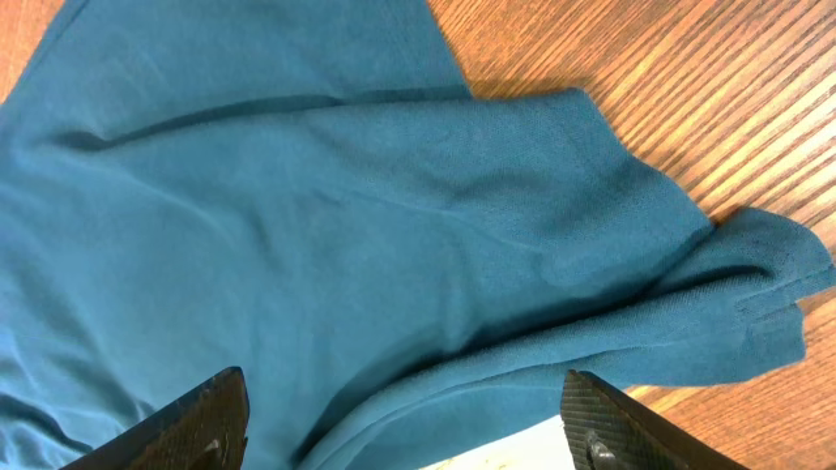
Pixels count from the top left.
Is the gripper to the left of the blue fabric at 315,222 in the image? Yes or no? no
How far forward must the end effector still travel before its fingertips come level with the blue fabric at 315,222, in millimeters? about 178 millimeters
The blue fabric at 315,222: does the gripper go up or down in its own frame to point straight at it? down
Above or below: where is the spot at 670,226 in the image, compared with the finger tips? above
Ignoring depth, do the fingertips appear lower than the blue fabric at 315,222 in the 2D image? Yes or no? yes
